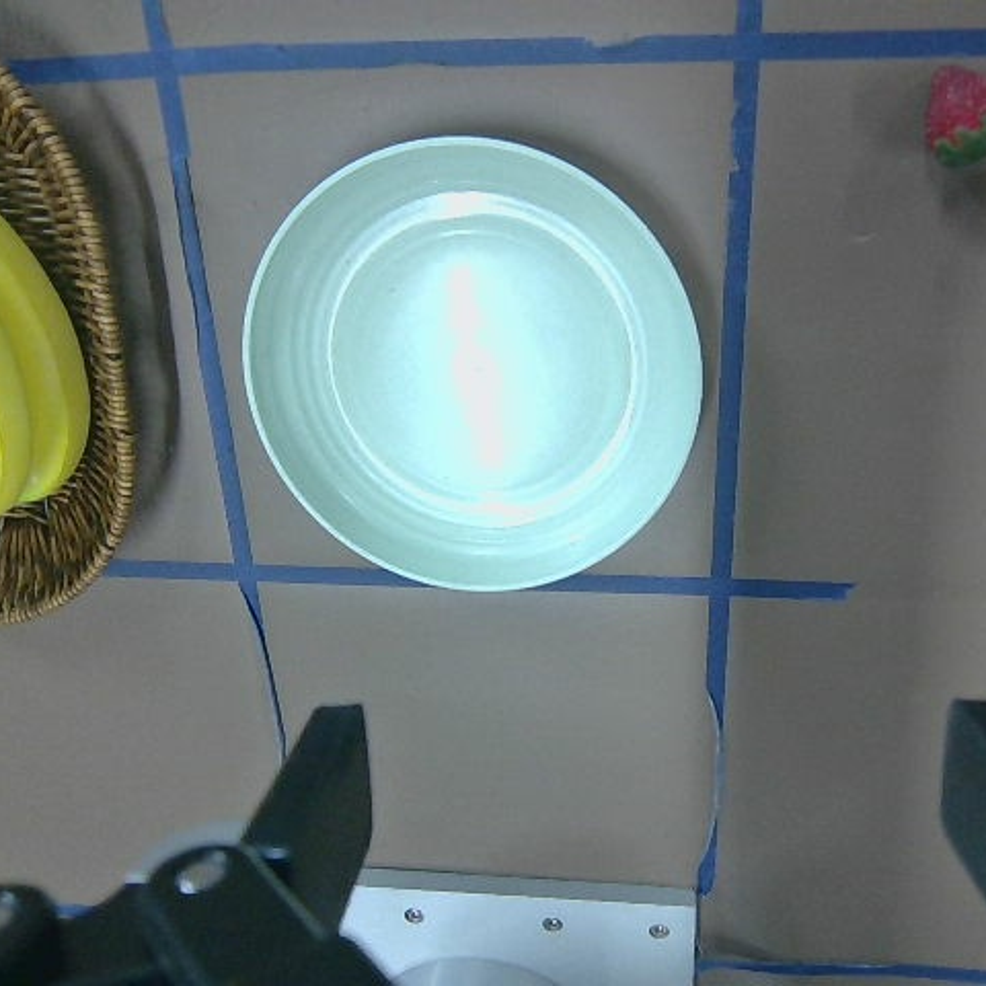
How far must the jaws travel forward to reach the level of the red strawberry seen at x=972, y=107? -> 0.225 meters
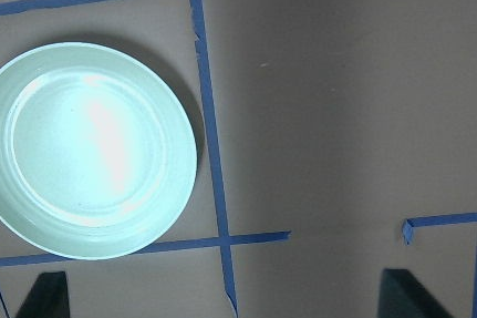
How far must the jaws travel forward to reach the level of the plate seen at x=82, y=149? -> 0.300 meters
